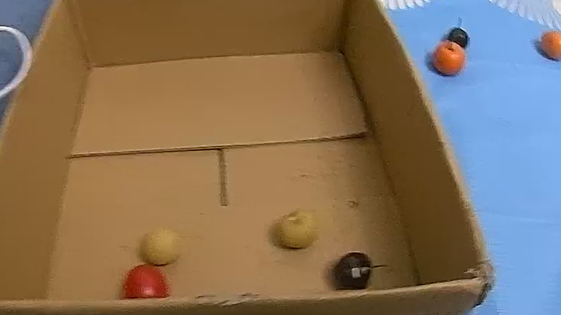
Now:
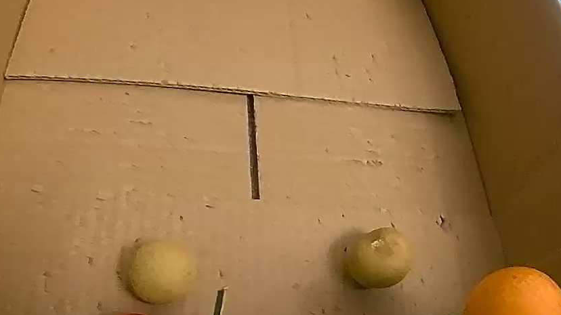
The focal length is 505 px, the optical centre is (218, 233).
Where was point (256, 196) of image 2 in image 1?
[224, 204]
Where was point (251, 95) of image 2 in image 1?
[220, 148]
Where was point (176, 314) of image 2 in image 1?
[173, 271]
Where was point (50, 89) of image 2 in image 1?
[97, 160]
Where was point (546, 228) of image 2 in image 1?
[413, 186]
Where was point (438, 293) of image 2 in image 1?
[345, 245]
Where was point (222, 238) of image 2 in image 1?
[202, 229]
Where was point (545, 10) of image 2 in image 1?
[391, 44]
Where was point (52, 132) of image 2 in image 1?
[99, 183]
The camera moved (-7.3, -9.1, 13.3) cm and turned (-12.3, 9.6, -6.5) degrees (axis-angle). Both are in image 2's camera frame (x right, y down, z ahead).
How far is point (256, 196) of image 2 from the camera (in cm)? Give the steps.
Match in image 1: (224, 204)
Lens distortion: small
Corrected for the turn = (224, 204) rotated by (12.3, -9.6, 6.5) degrees = (147, 87)
Parallax in x = 147 − 256 = -109 px
Pixels from centre = 147 − 218 = -71 px
Depth = (focal length × move right − pixels from centre × move ahead) / parallax = (505 × (-7.3) − (-71) × 13.3) / (-109) = (-3686.5 − (-944.3)) / (-109) = -2742.2 / (-109) = 25.2 cm
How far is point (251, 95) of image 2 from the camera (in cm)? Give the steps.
Match in image 1: (220, 148)
Lens distortion: small
Corrected for the turn = (220, 148) rotated by (12.3, -9.6, 6.5) degrees = (149, 24)
Parallax in x = 149 − 251 = -102 px
Pixels from centre = 149 − 218 = -69 px
Depth = (focal length × move right − pixels from centre × move ahead) / parallax = (505 × (-7.3) − (-69) × 13.3) / (-102) = (-3686.5 − (-917.7)) / (-102) = -2768.8 / (-102) = 27.1 cm
